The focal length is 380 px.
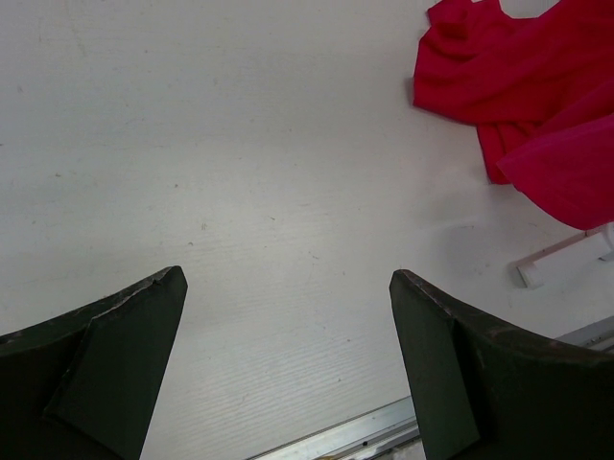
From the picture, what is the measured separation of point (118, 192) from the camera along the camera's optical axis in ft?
1.073

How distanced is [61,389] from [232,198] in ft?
0.960

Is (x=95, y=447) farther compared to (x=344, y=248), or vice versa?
(x=344, y=248)

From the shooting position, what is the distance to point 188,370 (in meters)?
0.315

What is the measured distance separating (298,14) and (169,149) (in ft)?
0.758

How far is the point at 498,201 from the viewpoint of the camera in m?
0.478

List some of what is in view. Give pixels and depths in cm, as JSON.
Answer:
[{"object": "shirt", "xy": [523, 77], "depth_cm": 47.9}]

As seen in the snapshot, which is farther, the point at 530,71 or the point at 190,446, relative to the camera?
the point at 530,71

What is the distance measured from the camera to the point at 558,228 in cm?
50.4

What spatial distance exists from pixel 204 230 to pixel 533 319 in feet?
1.322

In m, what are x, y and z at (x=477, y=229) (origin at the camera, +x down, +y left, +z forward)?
(-0.005, -0.216, 0.456)

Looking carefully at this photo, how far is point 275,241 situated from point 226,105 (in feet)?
0.483

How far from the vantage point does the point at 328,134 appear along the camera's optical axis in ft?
1.358

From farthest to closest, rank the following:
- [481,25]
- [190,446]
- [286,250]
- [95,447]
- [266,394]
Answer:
[481,25] > [286,250] > [266,394] > [190,446] > [95,447]

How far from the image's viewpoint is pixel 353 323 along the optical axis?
375mm

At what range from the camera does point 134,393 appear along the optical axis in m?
0.108

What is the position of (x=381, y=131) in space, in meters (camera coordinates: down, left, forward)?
(-0.119, -0.095, 0.440)

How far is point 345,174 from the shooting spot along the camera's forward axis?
1.344 ft
